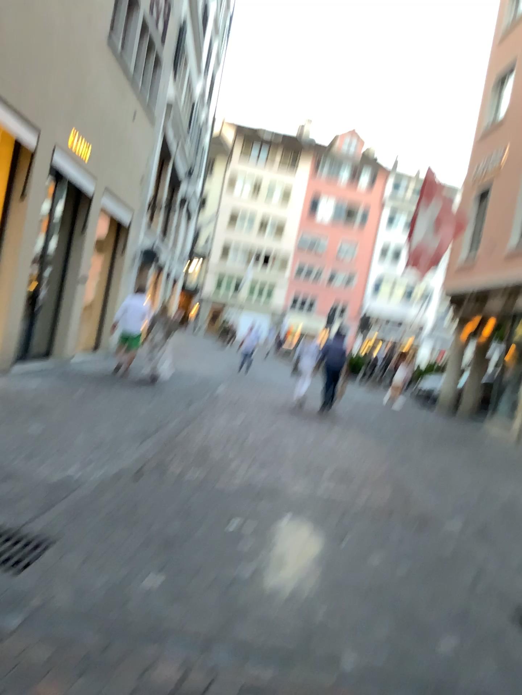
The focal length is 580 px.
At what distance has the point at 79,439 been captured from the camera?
4328 mm

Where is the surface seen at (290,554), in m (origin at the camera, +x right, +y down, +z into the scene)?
(0.16, 1.09, 2.95)

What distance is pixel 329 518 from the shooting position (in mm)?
3369

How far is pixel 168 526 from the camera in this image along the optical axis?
10.2 ft

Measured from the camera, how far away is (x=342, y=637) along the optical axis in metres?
2.31

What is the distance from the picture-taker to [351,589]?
2.66 meters

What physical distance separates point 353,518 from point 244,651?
4.18 ft

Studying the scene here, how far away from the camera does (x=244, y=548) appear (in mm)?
2953

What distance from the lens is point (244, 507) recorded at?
344 cm

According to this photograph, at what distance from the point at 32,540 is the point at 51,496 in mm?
573

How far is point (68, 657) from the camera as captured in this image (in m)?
2.34

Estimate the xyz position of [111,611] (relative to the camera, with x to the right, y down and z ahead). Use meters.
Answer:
(-0.58, 1.06, 2.26)

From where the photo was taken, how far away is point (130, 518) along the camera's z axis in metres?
3.19

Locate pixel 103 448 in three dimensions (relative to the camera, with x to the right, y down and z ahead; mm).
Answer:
(-1153, 796, 4246)
